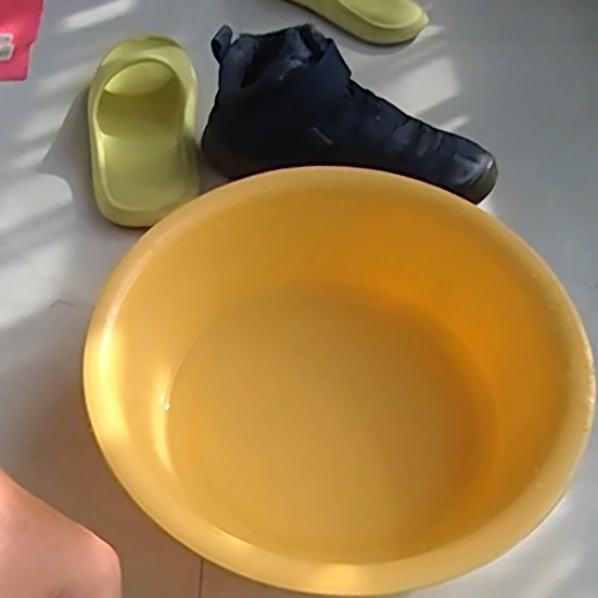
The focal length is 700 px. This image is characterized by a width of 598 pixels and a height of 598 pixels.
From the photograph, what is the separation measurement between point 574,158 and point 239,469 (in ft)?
4.725

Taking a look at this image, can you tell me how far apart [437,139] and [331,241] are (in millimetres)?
176

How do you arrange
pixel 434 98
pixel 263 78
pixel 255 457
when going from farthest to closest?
pixel 434 98, pixel 263 78, pixel 255 457

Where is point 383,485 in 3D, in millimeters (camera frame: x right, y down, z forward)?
(61, 135, 504)

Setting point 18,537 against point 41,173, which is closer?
point 18,537

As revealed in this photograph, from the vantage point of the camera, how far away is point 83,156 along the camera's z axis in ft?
2.256

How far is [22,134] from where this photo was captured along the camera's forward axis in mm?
733

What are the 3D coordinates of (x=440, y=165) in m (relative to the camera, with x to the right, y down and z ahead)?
(0.127, -0.120, 0.624)

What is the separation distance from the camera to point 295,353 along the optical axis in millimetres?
534

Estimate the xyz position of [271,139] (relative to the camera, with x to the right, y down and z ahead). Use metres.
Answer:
(-0.025, -0.145, 0.634)

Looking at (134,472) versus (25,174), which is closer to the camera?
(134,472)

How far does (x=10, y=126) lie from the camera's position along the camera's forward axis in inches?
29.03

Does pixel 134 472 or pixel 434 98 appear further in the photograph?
pixel 434 98

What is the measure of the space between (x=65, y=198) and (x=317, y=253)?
0.279 m

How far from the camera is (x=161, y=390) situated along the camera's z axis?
0.479 m

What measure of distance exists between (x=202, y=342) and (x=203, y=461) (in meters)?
0.087

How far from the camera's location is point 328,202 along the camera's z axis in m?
0.530

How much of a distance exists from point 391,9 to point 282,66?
1.085 ft

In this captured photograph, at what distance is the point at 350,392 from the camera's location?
528 millimetres

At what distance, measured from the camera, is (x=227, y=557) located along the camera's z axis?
1.143ft

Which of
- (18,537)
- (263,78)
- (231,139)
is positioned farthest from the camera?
(231,139)

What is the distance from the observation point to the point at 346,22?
2.790 feet

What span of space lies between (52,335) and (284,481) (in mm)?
224
